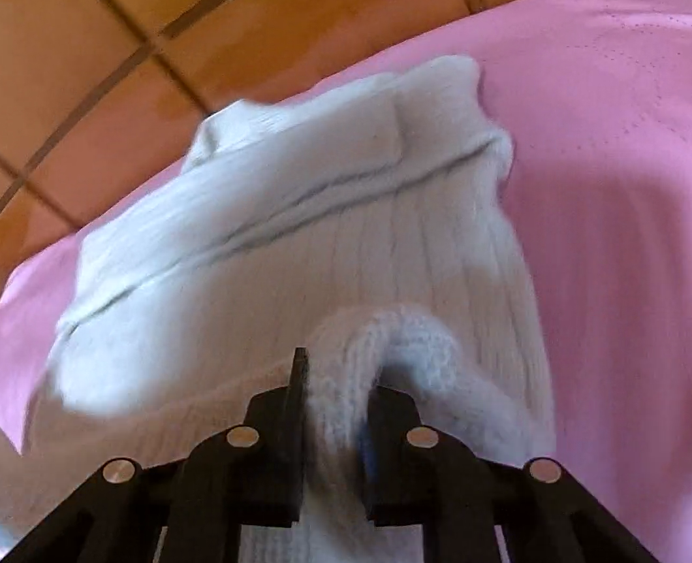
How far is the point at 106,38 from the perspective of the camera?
39.6cm

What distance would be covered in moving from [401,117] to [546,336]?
0.586 feet

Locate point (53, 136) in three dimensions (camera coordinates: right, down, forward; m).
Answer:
(-0.466, -0.231, 0.494)

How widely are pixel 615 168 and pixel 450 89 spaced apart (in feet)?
0.438

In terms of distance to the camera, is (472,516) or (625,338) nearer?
(472,516)

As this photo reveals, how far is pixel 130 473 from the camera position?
65 millimetres

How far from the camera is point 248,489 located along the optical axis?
0.068 meters

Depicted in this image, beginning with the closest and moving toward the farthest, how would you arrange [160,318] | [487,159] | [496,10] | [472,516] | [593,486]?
1. [472,516]
2. [593,486]
3. [487,159]
4. [160,318]
5. [496,10]

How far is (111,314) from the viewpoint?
33.0 centimetres

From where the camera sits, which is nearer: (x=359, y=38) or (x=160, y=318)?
(x=160, y=318)

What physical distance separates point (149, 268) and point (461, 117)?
27.2 cm

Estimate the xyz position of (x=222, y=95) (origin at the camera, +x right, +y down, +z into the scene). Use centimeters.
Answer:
(-16.9, -25.8, 50.3)

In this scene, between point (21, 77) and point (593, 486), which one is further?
point (21, 77)

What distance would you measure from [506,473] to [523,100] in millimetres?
280

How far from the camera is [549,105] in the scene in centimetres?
24.8

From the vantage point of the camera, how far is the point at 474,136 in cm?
21.5

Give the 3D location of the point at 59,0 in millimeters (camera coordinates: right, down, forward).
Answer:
(-367, -364, 328)

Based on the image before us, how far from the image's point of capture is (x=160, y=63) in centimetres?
44.6

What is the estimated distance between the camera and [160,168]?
0.587m

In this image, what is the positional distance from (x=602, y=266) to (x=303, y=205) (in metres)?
0.178

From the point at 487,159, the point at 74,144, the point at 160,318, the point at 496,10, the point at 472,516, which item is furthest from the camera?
the point at 74,144

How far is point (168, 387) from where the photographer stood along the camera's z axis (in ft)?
0.783

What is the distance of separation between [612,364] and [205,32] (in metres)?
0.537
